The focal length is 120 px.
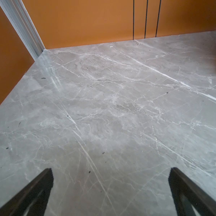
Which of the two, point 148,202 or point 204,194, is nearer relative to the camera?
point 204,194

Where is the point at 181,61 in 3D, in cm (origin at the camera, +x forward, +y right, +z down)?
(26.8, 16.6, -9.9)

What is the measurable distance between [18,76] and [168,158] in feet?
1.44

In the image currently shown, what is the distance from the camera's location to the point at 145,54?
1.009 feet

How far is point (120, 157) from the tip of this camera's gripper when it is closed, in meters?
0.07

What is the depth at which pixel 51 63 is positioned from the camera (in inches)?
13.88

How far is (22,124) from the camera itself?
0.23 meters

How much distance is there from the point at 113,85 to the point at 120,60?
0.303 feet

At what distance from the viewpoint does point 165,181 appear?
0.457 ft

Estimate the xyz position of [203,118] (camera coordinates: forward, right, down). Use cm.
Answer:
(17.7, 14.3, 1.5)

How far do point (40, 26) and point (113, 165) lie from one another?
18.29 inches

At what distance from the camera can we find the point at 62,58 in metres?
0.36

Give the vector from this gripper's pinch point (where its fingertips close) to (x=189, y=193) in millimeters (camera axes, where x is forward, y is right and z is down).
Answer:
(-25, 46, -2)

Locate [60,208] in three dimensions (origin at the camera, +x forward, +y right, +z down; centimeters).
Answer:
(14.1, -5.3, 10.7)

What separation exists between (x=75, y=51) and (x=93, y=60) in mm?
92

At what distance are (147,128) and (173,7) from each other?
357 millimetres

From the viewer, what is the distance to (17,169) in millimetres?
177

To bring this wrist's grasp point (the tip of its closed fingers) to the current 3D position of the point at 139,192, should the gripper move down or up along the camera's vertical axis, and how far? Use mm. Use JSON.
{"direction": "down", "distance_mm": 40}

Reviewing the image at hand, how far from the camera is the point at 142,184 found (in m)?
0.14

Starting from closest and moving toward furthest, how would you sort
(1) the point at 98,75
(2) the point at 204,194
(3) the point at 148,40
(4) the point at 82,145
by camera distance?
(2) the point at 204,194 → (4) the point at 82,145 → (1) the point at 98,75 → (3) the point at 148,40

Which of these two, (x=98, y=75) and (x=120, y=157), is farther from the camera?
(x=98, y=75)

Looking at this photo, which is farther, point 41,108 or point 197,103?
point 41,108

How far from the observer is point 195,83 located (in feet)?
0.73

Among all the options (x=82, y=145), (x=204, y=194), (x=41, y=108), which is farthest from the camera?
(x=41, y=108)

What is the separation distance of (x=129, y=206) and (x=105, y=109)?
5.23 inches

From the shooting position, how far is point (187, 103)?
0.649ft

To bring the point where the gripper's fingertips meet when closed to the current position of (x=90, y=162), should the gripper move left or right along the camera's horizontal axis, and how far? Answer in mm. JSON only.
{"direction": "left", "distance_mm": 25}
